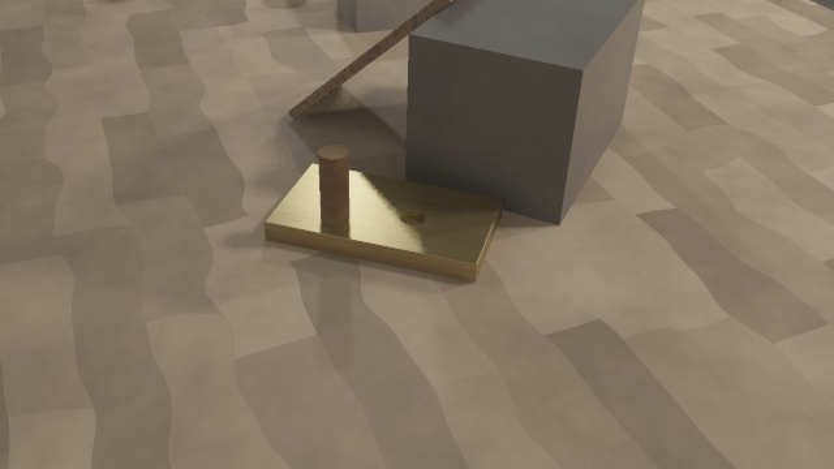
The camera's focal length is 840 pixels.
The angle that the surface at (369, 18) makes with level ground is 90°.
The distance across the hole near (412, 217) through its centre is 0.5 inches.
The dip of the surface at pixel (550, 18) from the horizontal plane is 0°.
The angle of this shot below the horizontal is 35°.
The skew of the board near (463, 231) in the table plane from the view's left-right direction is 17°.
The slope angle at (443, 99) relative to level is 90°.
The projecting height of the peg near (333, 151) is 1.5 inches.
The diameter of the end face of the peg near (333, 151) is 0.6 inches.
